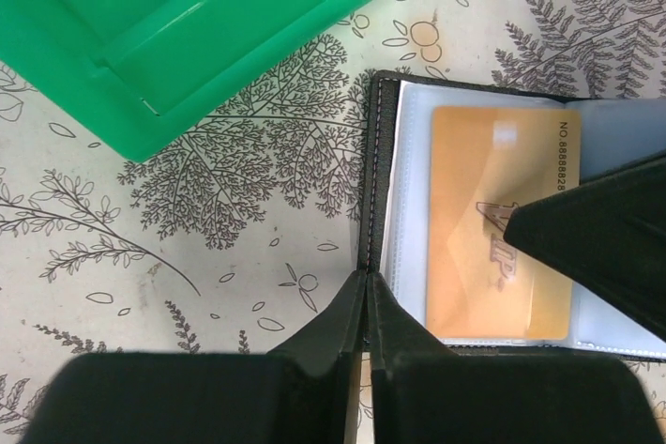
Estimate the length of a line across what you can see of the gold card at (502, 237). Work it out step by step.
Real size: about 8.5 cm
Opposite edges: (499, 338), (507, 109)
Apparent size = sqrt((507 - 499)^2 + (338 - 109)^2) = 229 px
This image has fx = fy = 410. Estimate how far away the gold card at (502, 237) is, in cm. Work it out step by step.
Depth = focal length * real size / apparent size = 410 * 8.5 / 229 = 15.2 cm
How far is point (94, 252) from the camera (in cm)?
14.0
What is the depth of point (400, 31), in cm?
15.4
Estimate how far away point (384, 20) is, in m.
0.153
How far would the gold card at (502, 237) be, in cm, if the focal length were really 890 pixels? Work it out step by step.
Depth = focal length * real size / apparent size = 890 * 8.5 / 229 = 33.0 cm
